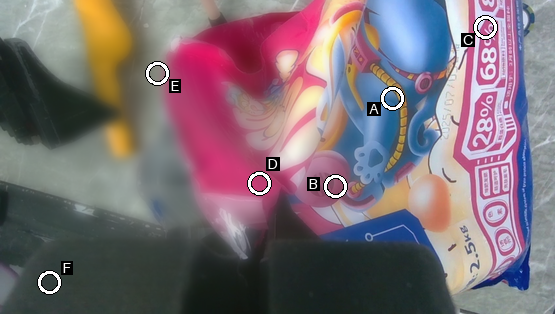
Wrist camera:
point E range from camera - 361 mm.
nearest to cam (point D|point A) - Point D.
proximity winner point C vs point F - Point F.
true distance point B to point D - 49 mm.
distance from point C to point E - 342 mm.
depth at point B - 142 mm.
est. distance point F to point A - 151 mm.
